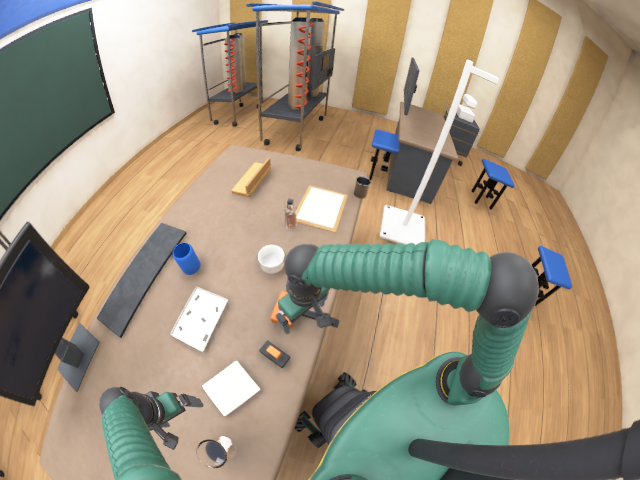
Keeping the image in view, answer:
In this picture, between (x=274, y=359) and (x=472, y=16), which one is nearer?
(x=274, y=359)

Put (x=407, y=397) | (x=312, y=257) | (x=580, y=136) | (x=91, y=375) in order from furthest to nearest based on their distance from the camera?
(x=580, y=136), (x=91, y=375), (x=407, y=397), (x=312, y=257)

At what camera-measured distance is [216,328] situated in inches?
31.99

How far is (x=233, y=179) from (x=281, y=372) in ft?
3.46

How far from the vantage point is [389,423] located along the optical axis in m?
0.43

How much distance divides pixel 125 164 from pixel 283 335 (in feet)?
11.31

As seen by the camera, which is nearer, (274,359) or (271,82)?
(274,359)

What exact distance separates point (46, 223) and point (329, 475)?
11.312 ft

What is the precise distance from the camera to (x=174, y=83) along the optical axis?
2.92 m

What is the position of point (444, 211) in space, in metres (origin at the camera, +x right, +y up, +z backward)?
(1.389, 0.318, -2.509)

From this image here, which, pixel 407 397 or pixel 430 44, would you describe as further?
pixel 430 44

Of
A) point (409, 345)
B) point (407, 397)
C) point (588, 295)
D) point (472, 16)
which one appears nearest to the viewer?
point (407, 397)

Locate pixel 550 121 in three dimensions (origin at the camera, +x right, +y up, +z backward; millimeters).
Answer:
(4126, 2121, -2673)

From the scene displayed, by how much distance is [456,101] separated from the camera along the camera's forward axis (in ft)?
4.14

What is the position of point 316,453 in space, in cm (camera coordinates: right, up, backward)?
(-2.1, -128.5, -109.9)

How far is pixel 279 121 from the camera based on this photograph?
11.529ft

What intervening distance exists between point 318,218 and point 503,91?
4084mm

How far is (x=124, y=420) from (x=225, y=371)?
56.7cm

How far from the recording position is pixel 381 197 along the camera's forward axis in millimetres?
2540

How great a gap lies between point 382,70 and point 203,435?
14.826 feet

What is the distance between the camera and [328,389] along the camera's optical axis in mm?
1373

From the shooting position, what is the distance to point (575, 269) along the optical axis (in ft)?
7.06

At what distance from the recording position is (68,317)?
1.844 ft
